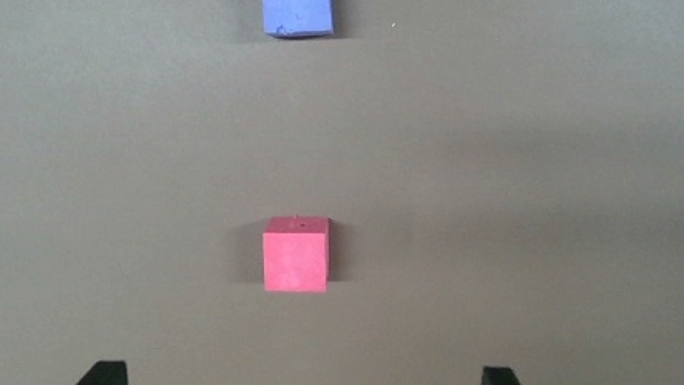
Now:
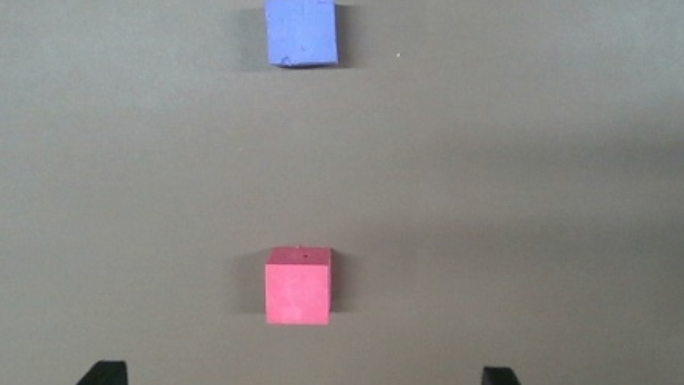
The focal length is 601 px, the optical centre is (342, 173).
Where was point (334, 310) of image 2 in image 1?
[331, 278]
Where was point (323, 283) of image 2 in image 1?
[320, 252]
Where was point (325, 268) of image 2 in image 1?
[322, 237]
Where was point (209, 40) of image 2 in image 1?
[205, 12]
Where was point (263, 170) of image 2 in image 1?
[260, 141]
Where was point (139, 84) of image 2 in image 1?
[136, 56]
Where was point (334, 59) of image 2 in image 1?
[329, 28]
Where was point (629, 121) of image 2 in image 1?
[624, 89]
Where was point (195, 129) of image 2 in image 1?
[192, 100]
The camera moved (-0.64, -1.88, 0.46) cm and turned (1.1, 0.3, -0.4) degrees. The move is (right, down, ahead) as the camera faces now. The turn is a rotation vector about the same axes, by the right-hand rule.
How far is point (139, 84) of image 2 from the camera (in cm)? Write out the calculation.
Match in image 1: (136, 56)
Lens distortion: small
Corrected for the turn = (136, 56) rotated by (-1.1, -0.3, 0.4) degrees = (134, 66)
Shift in y = 66 - 84 = -18 px
Pixels from centre = 66 - 173 = -107 px
Depth = (focal length * move down - pixels from centre * move ahead) / shift = (601 * (-1.88) - (-107) * 0.46) / (-18) = (-1129.88 - (-49.22)) / (-18) = -1080.66 / (-18) = 60.0 cm
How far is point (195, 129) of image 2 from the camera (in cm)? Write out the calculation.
Match in image 1: (192, 100)
Lens distortion: small
Corrected for the turn = (192, 100) rotated by (-1.1, -0.3, 0.4) degrees = (189, 111)
Shift in y = 111 - 129 = -18 px
Pixels from centre = 111 - 173 = -62 px
Depth = (focal length * move down - pixels from centre * move ahead) / shift = (601 * (-1.88) - (-62) * 0.46) / (-18) = (-1129.88 - (-28.52)) / (-18) = -1101.36 / (-18) = 61.2 cm
